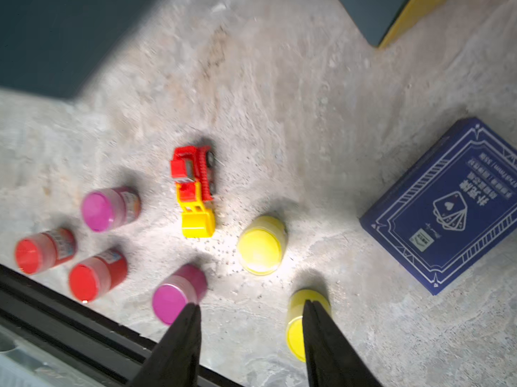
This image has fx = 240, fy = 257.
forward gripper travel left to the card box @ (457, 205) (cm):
6
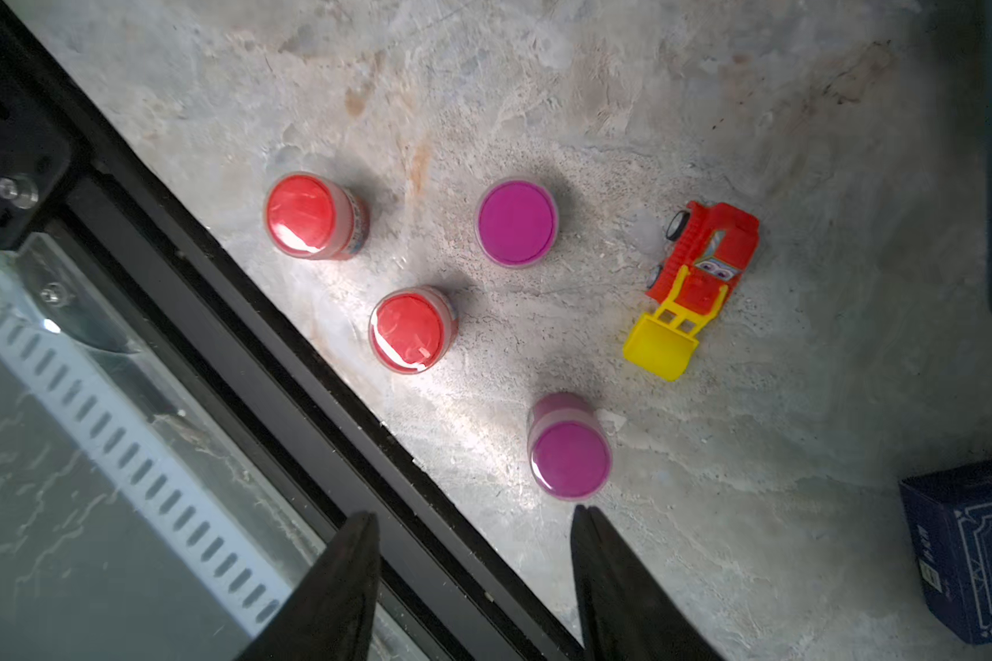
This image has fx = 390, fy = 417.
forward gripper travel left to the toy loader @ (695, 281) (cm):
8
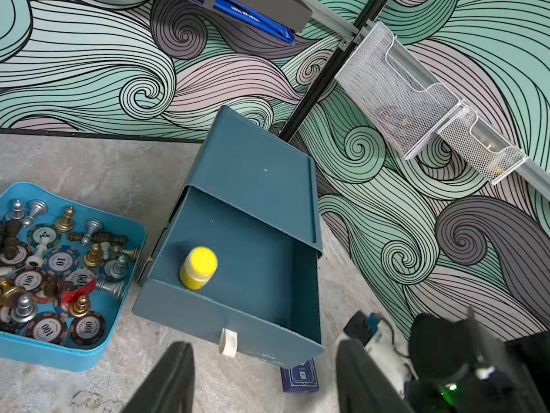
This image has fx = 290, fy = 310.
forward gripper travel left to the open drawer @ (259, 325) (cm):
13
